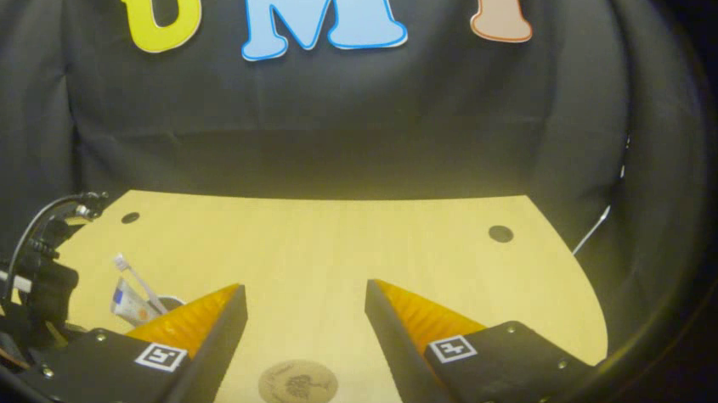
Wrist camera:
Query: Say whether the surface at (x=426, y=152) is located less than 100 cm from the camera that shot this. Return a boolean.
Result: True
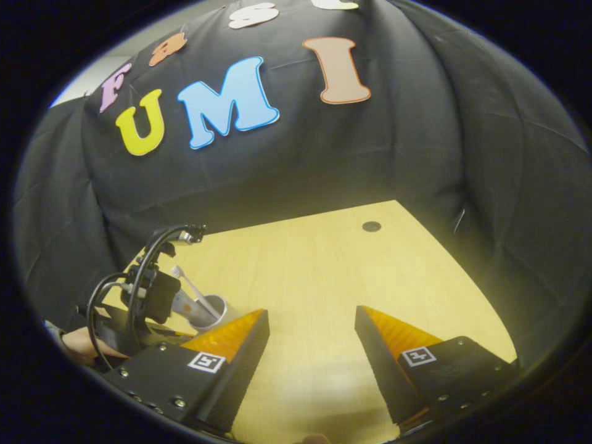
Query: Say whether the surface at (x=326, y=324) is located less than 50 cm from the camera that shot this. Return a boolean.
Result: True
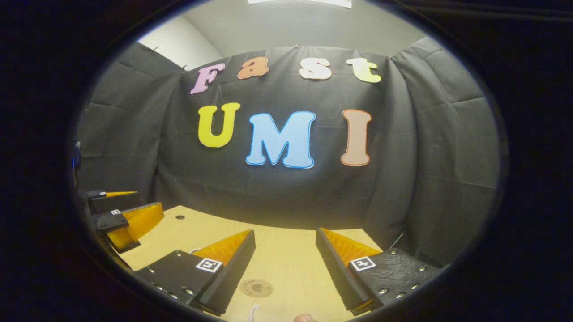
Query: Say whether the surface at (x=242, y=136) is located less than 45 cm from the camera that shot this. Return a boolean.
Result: False
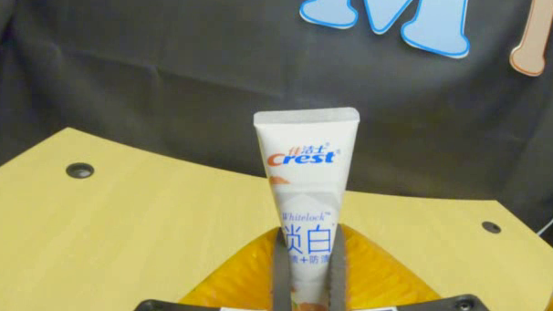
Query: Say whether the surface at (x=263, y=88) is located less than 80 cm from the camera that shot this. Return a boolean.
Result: True
